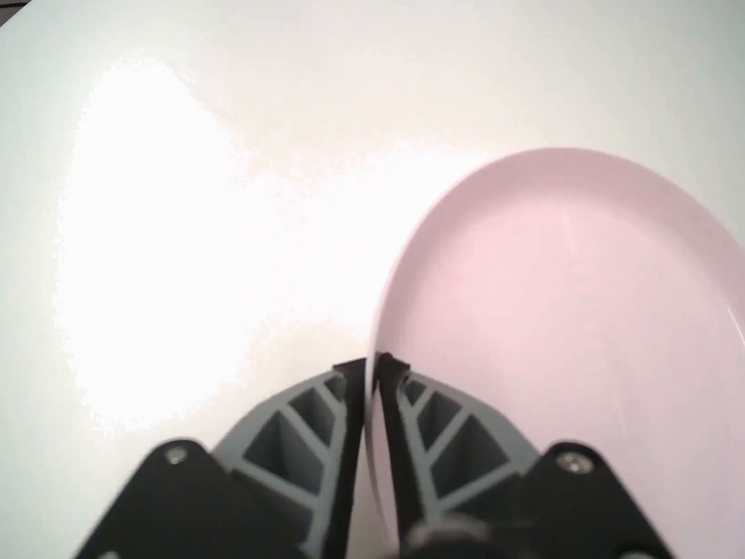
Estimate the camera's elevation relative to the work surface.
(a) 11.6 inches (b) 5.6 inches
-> b
